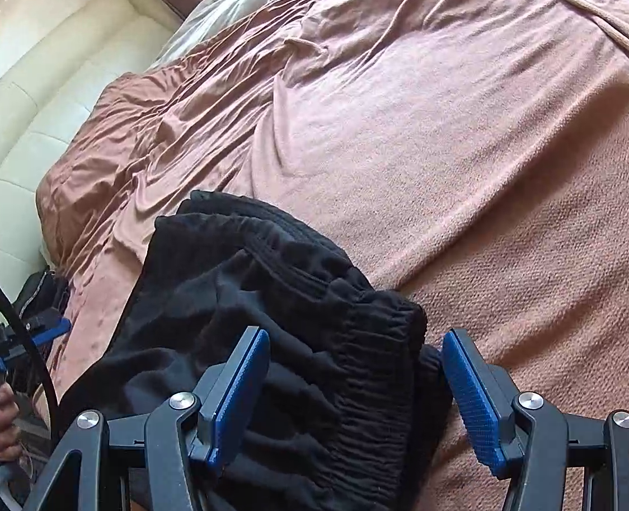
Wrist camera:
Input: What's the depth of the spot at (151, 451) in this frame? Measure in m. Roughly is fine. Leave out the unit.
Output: 0.06
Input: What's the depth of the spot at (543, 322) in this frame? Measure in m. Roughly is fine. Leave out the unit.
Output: 0.11
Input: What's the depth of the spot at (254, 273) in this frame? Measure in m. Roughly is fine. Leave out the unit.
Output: 0.16
